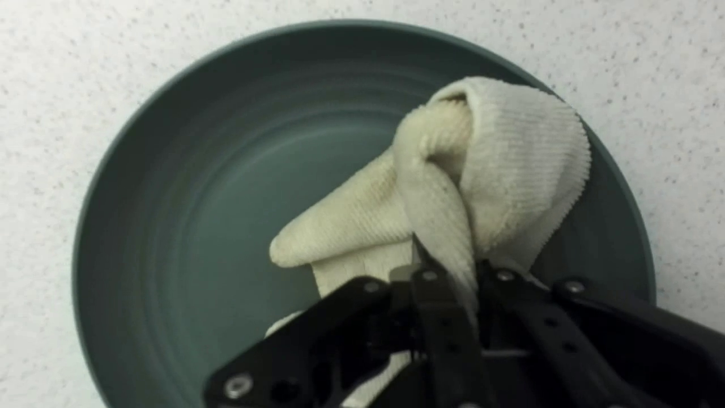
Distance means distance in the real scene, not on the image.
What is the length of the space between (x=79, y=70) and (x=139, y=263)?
97 millimetres

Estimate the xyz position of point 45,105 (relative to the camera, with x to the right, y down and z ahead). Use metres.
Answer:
(-0.156, -0.049, 0.204)

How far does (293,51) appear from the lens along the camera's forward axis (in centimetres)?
16.2

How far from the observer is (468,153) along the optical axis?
0.139 m

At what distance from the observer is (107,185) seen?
18.5cm

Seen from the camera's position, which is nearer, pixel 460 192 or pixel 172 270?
pixel 460 192

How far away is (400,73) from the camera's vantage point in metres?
0.172

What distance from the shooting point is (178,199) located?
0.202 m

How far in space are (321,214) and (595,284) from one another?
105mm

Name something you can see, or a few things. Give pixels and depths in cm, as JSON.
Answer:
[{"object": "white counter", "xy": [53, 151], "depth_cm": 20.9}]

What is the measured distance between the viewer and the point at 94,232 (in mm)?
188

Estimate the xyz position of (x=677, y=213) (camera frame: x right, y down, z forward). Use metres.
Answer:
(0.145, 0.004, 0.193)

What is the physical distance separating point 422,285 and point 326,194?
9.0 cm

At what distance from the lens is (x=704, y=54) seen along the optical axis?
17.7 cm

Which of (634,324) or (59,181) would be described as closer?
(634,324)

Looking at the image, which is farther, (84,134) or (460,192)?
(84,134)

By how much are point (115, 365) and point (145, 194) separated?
85 millimetres

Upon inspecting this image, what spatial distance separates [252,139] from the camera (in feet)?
0.639
